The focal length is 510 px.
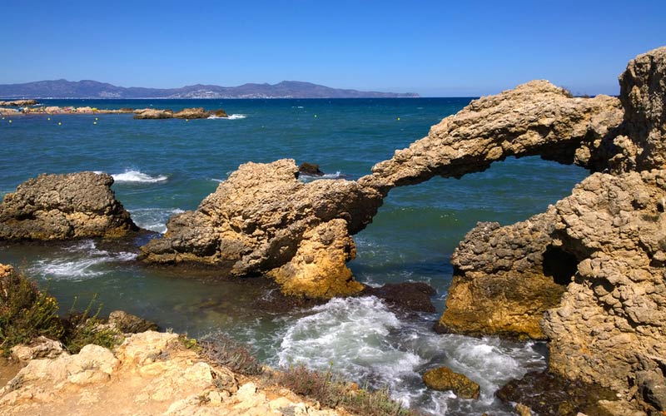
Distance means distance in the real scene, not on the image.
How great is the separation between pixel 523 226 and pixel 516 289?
1531mm

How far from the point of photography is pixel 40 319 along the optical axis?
786 cm

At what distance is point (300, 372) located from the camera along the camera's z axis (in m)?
7.67

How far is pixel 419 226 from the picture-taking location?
2245cm

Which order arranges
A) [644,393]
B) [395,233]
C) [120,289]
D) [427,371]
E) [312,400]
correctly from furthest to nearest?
[395,233] → [120,289] → [427,371] → [644,393] → [312,400]

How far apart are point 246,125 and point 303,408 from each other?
3000 inches

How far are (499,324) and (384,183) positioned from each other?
486 centimetres

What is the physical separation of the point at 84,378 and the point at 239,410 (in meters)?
2.26

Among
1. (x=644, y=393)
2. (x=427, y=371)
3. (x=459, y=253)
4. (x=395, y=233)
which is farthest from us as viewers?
(x=395, y=233)

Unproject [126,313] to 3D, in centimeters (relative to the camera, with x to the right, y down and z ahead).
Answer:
(-526, 268, 1298)

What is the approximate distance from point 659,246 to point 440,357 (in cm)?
496

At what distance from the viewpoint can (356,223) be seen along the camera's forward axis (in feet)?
53.1

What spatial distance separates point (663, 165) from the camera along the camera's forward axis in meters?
9.19

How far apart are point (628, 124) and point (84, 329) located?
36.1ft

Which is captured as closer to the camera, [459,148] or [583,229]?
[583,229]

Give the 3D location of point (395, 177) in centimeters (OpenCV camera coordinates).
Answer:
(174, -84, 1416)

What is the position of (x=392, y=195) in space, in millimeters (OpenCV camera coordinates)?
(3248, -704, 27859)

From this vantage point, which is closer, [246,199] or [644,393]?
[644,393]

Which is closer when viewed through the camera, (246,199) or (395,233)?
(246,199)

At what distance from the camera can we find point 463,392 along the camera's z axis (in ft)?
32.7

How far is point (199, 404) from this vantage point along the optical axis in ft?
20.7

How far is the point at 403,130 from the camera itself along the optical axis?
220 ft

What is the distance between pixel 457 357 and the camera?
1145cm
